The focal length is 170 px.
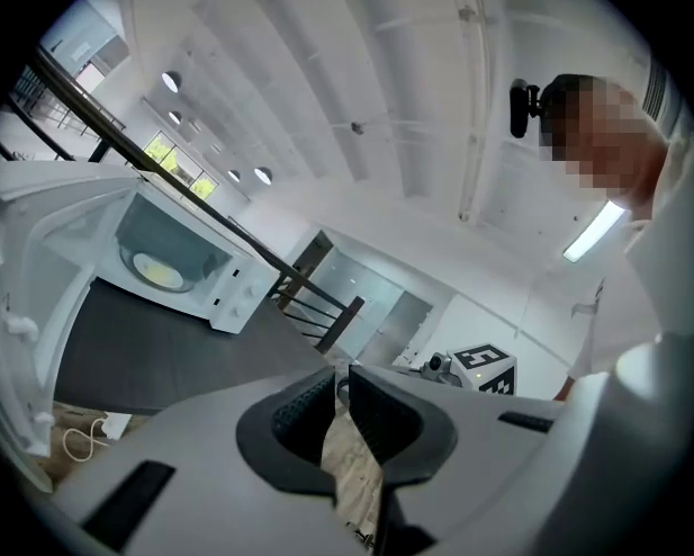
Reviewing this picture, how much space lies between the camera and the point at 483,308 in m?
2.116

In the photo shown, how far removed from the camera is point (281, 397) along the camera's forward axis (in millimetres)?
64

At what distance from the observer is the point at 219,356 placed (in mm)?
360

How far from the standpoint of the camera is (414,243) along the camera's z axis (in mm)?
2844

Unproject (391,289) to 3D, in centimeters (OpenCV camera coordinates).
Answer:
(122.2, 32.0, 454.2)

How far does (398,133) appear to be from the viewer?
216.1 cm

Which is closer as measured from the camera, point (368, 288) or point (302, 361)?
point (302, 361)

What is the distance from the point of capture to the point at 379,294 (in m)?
4.595

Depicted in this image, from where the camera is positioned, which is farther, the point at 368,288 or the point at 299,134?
the point at 368,288

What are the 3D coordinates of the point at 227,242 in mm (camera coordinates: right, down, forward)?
(-304, -92, 380)

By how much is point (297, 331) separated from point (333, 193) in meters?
3.968

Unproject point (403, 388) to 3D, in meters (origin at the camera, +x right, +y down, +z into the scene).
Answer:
(0.027, 0.053, 0.070)

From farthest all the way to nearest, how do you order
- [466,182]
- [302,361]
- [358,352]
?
[358,352] → [466,182] → [302,361]

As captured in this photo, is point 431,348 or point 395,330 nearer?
point 431,348

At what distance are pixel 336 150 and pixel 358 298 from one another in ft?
10.263

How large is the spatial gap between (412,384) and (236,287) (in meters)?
0.500

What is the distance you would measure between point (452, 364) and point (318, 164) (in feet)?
15.922

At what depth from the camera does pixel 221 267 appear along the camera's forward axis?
425mm

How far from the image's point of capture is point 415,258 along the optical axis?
2.735 meters

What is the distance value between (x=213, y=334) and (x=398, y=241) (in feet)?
9.826

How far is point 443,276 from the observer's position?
2.458 m

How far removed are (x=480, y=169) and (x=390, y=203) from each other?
187.4 cm

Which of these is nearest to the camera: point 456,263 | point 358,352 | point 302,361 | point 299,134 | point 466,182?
point 302,361
